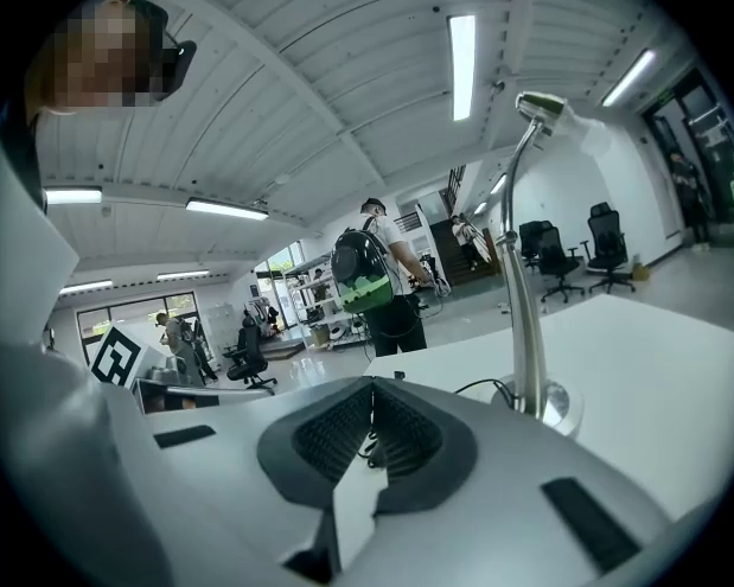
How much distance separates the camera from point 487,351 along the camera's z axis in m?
0.373

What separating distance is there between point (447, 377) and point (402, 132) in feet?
9.246

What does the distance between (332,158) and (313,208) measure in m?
1.358

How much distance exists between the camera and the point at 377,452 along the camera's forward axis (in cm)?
20.1

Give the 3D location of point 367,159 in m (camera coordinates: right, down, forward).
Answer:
(-0.011, -1.854, 2.140)

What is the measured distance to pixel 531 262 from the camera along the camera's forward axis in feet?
9.245

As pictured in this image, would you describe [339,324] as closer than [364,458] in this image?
No

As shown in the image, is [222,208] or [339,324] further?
[339,324]

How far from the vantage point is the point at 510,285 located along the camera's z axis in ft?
0.561

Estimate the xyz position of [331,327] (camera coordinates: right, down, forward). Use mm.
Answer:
(-722, 697, 3569)

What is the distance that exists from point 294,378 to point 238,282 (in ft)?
12.582

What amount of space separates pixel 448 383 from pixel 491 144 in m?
3.563

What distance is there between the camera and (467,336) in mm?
2053

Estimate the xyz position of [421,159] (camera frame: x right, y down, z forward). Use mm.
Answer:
(925, -2312, 2583)

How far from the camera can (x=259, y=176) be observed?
6.388 ft

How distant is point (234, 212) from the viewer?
198.7cm

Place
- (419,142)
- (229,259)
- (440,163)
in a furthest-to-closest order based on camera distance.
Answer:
(229,259), (440,163), (419,142)

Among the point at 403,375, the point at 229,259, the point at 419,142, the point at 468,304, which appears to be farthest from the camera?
the point at 229,259

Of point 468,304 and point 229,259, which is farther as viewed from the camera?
point 229,259

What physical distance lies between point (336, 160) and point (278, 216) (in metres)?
1.569

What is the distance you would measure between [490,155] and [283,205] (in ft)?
12.509

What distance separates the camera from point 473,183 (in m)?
3.380

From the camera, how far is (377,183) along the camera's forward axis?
3016 mm
